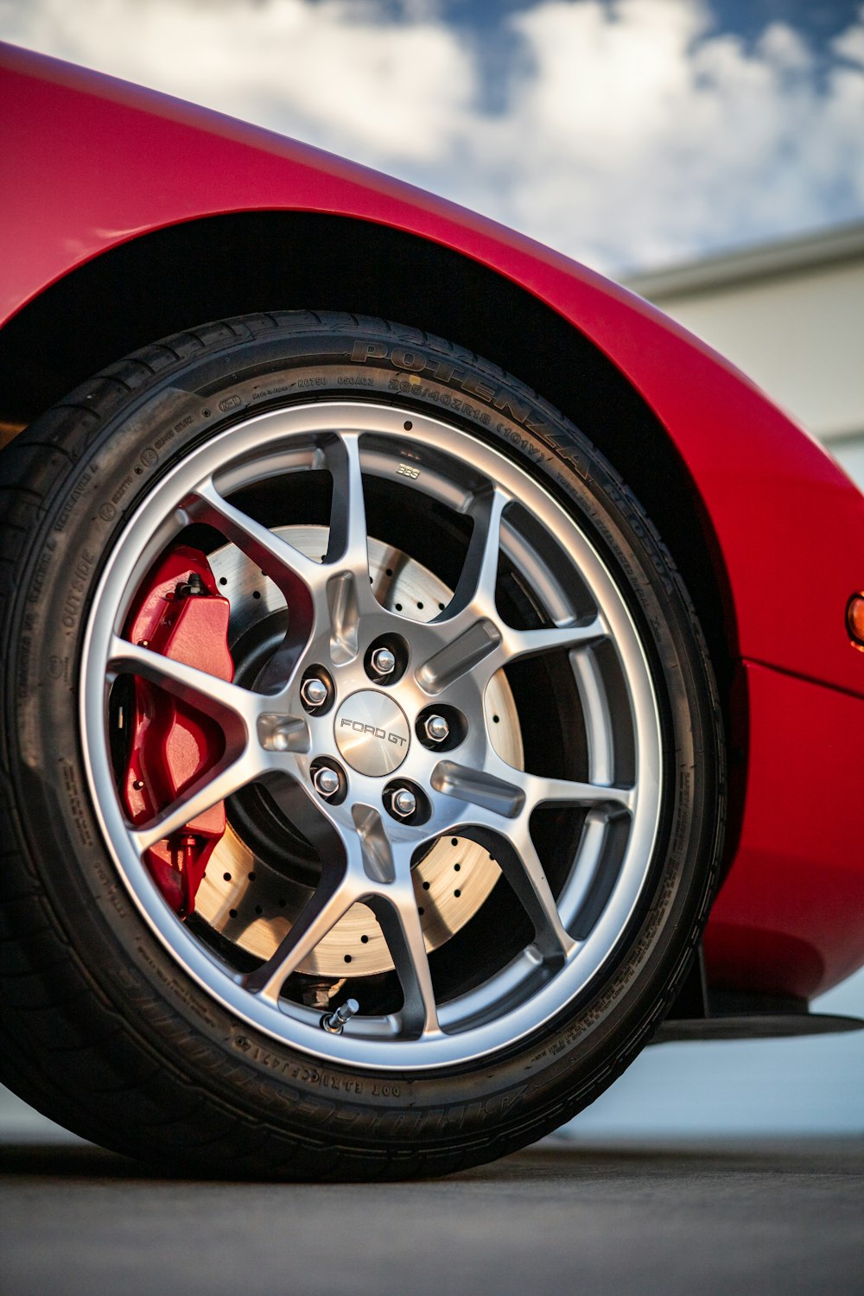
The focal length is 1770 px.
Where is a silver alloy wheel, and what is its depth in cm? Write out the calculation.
Location: (428, 682)
Endpoints: (293, 407), (500, 1045)
Apparent span = sqrt((500 - 293)^2 + (1045 - 407)^2) = 671 px
True span: about 48.5 cm
Distance from the camera = focal length * true span / apparent span = 1770 * 48.5 / 671 = 127.9 cm
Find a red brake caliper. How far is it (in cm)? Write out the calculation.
Location: (175, 722)
Endpoints: (175, 911), (181, 546)
Apparent span = sqrt((181 - 175)^2 + (911 - 546)^2) = 365 px
True span: about 25.9 cm
Distance from the camera = focal length * true span / apparent span = 1770 * 25.9 / 365 = 125.6 cm
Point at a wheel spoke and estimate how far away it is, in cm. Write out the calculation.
Location: (409, 956)
Endpoints: (393, 884), (427, 1034)
Apparent span = sqrt((427 - 393)^2 + (1034 - 884)^2) = 154 px
True span: about 10.8 cm
Distance from the camera = focal length * true span / apparent span = 1770 * 10.8 / 154 = 124.1 cm
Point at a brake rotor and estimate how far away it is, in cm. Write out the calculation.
Location: (282, 896)
Endpoints: (324, 526), (339, 977)
Apparent span = sqrt((339 - 324)^2 + (977 - 526)^2) = 451 px
True span: about 35.2 cm
Distance from the camera = focal length * true span / apparent span = 1770 * 35.2 / 451 = 138.1 cm
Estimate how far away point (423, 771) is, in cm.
129.5
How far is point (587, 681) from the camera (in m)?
1.385
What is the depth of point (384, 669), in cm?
130.3
